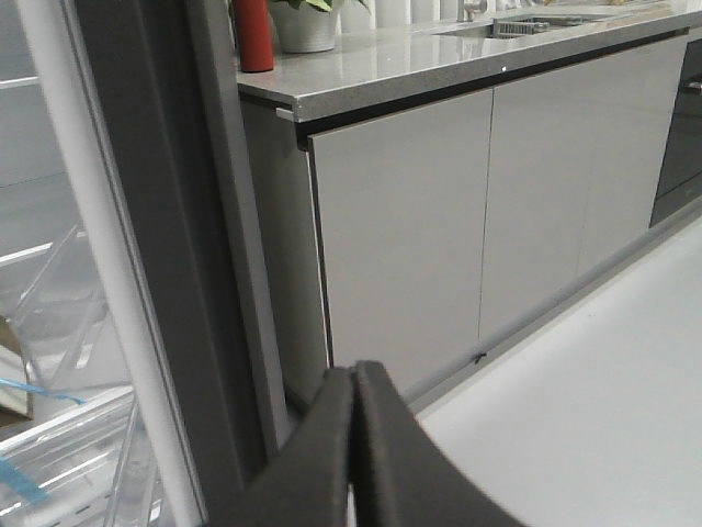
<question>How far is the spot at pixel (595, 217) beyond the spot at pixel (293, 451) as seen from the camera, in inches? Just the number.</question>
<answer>61.2</answer>
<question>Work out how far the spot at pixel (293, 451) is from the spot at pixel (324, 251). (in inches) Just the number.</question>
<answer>34.9</answer>
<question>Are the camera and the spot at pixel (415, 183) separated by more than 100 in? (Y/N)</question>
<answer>N.</answer>
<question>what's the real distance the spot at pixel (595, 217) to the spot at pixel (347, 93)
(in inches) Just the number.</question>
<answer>42.4</answer>
